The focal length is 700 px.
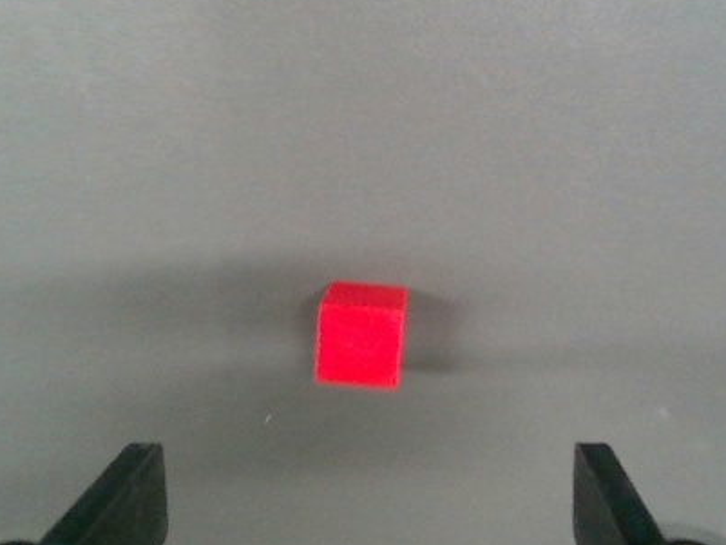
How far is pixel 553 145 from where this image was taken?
0.992 feet

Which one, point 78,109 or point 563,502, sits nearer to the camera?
point 78,109

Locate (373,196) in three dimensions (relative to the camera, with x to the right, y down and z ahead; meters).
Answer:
(0.005, -0.034, 0.315)

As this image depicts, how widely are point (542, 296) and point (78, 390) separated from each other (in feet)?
0.740

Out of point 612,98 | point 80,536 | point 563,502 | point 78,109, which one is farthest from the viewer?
point 563,502

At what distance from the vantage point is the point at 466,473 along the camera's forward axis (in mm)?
341

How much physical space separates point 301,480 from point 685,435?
7.26 inches

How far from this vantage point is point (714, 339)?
316 mm

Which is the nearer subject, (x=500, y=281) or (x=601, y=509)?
(x=601, y=509)

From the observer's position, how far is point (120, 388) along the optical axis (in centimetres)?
34.7

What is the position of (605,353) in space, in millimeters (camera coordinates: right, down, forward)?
(112, 38, 322)

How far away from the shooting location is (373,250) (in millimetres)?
320

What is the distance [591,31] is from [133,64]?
202mm

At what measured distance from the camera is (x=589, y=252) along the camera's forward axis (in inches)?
12.27

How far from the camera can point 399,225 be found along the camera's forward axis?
317 millimetres

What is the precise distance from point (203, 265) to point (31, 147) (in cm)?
9.5

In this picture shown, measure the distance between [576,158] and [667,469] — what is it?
0.511 ft

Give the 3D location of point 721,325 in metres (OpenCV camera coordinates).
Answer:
(0.164, 0.024, 0.314)

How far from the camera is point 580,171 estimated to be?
304mm

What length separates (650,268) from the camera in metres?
0.311

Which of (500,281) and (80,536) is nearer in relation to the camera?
(80,536)

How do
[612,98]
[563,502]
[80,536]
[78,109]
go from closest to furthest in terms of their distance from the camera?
[80,536]
[612,98]
[78,109]
[563,502]

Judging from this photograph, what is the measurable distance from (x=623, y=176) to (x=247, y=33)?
178 mm
